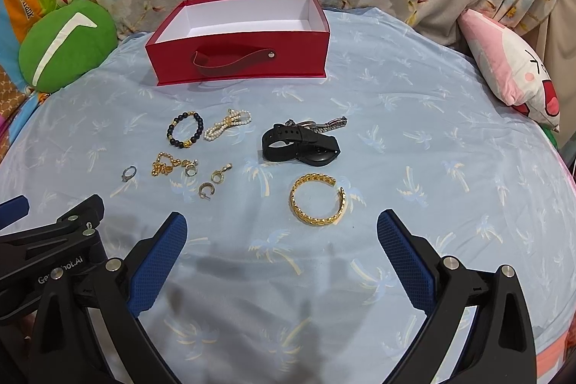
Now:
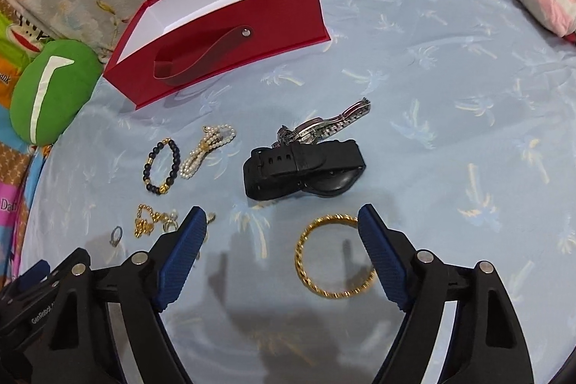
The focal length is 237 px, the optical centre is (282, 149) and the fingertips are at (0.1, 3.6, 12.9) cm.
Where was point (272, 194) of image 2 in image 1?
[278, 158]
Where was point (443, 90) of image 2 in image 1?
[397, 124]
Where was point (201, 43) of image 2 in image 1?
[236, 51]
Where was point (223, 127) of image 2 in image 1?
[244, 112]
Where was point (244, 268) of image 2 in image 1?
[251, 202]
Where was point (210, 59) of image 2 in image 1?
[239, 65]
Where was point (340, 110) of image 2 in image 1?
[326, 120]
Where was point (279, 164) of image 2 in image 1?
[291, 135]
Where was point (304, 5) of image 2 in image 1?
[316, 48]
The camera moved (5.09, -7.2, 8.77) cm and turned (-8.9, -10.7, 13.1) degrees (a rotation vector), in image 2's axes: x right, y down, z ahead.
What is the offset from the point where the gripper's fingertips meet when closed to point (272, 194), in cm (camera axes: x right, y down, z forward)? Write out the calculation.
Match in image 1: (278, 158)
Lens distortion: small
With the camera's turn undone = (278, 158) rotated by (8.9, 10.7, -13.1) degrees = (320, 117)
Shift in y = 117 - 194 = -77 px
Pixels from centre = 117 - 149 = -32 px
Depth = (focal length · move down - pixels from centre · move ahead) / shift = (237 · (-7.2) - (-32) · 8.77) / (-77) = (-1706.4 - (-280.64)) / (-77) = -1425.76 / (-77) = 18.5 cm
Right of the camera = (x - centre x) · depth / focal length = (272 - 282) · 18.5 / 237 = -0.8 cm
Down from the camera = (y - centre y) · depth / focal length = (194 - 149) · 18.5 / 237 = 3.5 cm
From the fingertips = (right, down, depth) - fingertips = (-0.8, 3.5, 18.5) - (0.1, 3.6, 12.9) = (-0.9, -0.1, 5.6) cm
Between the fingers? no
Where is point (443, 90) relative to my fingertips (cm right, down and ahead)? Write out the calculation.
Match in image 1: (397, 124)
Lens distortion: too large to triangulate
Depth by eye ≈ 19.3 cm
Right of the camera ≈ 16.2 cm
Down from the camera ≈ -5.9 cm
From the fingertips = (right, down, depth) - fingertips = (16.2, -5.9, 19.3) - (0.1, 3.6, 12.9) = (16.1, -9.5, 6.4) cm
Between the fingers? no
